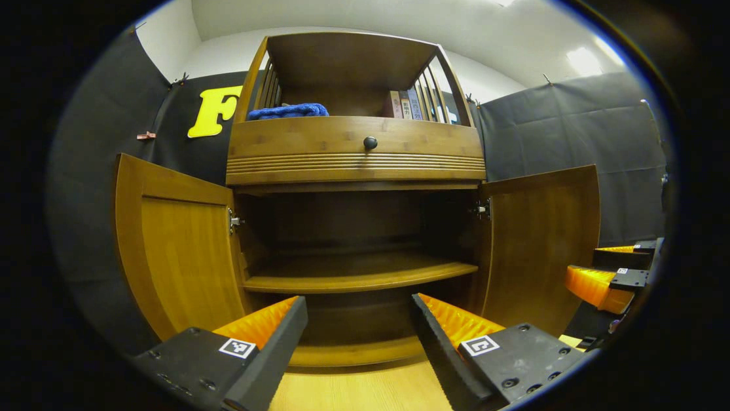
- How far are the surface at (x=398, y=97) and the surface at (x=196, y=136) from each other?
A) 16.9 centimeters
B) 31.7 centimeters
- B) 31.7 centimeters
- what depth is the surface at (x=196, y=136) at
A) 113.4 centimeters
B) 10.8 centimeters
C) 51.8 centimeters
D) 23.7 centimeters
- D) 23.7 centimeters
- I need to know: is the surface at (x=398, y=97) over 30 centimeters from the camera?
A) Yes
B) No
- B) No
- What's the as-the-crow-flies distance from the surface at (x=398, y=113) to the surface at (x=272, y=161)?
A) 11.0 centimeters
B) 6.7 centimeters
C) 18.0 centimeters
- C) 18.0 centimeters
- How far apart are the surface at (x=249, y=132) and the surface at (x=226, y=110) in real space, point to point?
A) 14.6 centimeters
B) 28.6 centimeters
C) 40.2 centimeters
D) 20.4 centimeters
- D) 20.4 centimeters
